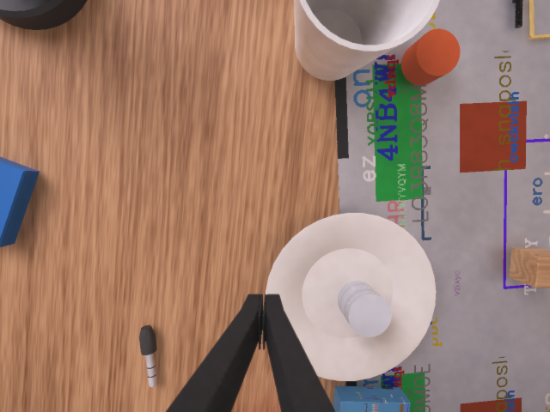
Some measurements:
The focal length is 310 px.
| the plug seen at <149, 350> depth value | 246 mm |
| measured distance the plug seen at <149, 350> to the cylinder seen at <364, 309> | 172 mm |
| distance from camera to the bolt seen at <518, 13> | 248 mm |
| the block seen at <530, 266> to the bolt seen at <518, 13> straight line | 204 mm |
| the cylinder seen at <364, 309> observed depth | 230 mm |
